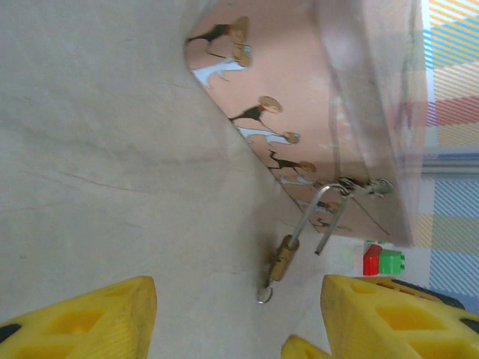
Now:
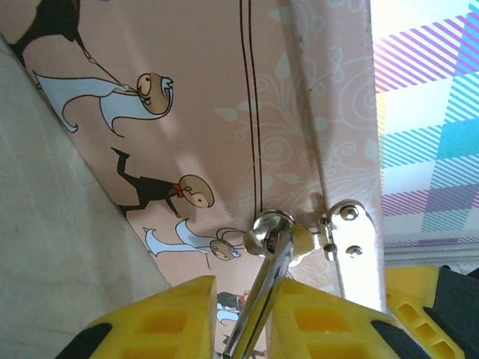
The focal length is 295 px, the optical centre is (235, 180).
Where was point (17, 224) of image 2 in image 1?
[30, 96]
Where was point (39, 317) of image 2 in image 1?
[59, 165]
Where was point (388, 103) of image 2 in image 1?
out of view
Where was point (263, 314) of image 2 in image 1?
on the gripper
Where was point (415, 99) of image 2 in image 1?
out of view
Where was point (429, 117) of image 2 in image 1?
out of view
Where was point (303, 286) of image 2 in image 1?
on the gripper
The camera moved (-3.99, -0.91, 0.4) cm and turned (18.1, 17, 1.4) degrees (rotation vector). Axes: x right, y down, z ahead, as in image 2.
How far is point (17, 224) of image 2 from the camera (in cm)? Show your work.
Match in image 1: (30, 96)
Lens distortion: small
With the camera's turn undone = (30, 96) rotated by (-18.1, -17, -1.4) degrees = (-126, 189)
Shift in x = -126 - 17 = -143 px
Pixels from centre = -126 - 235 = -361 px
Depth = (focal length * move right - pixels from centre * move ahead) / shift = (295 * (-3.99) - (-361) * 0.4) / (-143) = (-1177.05 - (-144.4)) / (-143) = -1032.65 / (-143) = 7.2 cm
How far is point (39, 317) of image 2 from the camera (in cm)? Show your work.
Match in image 1: (59, 165)
Lens distortion: small
With the camera's turn undone = (59, 165) rotated by (-18.1, -17, -1.4) degrees = (-103, 278)
Shift in x = -103 - 39 = -142 px
Pixels from centre = -103 - 235 = -338 px
Depth = (focal length * move right - pixels from centre * move ahead) / shift = (295 * (-3.99) - (-338) * 0.4) / (-142) = (-1177.05 - (-135.2)) / (-142) = -1041.85 / (-142) = 7.3 cm
